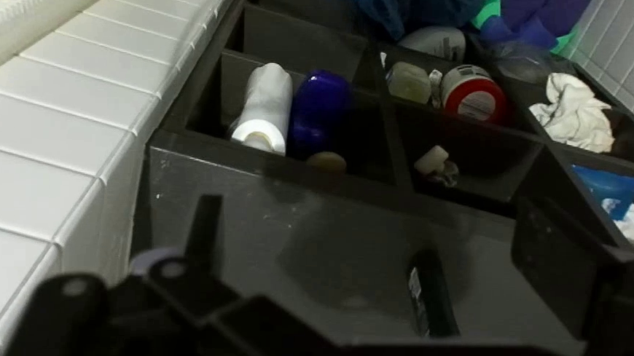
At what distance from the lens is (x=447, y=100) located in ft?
3.137

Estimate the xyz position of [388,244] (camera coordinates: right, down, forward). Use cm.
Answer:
(7.0, 6.6, 54.4)

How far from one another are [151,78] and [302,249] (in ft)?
0.768

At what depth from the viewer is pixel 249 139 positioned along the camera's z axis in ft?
1.944

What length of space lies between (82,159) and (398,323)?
1.261 feet

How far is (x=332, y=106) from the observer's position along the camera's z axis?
0.755 meters

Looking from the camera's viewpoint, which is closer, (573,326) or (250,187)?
(573,326)

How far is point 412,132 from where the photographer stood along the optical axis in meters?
0.798

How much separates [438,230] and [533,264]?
0.380 m

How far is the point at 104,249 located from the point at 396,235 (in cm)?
27.4

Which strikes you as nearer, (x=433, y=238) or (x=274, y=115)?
(x=433, y=238)

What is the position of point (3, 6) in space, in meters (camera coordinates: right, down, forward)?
(-0.300, -0.164, 0.483)

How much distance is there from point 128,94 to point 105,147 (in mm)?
99

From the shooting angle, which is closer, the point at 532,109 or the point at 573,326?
the point at 573,326

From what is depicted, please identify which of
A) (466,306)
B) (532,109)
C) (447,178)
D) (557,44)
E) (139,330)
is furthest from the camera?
(557,44)

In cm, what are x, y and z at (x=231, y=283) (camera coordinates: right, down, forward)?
(-9.3, 11.4, 57.8)

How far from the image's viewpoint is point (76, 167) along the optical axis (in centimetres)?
38.5

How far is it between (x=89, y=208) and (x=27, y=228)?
0.049 metres

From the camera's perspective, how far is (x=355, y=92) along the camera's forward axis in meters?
0.775

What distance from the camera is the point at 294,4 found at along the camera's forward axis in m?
1.186

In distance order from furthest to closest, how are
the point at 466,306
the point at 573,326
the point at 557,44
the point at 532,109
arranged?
the point at 557,44
the point at 532,109
the point at 466,306
the point at 573,326

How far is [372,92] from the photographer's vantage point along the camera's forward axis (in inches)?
30.85

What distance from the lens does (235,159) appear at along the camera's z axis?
512 mm
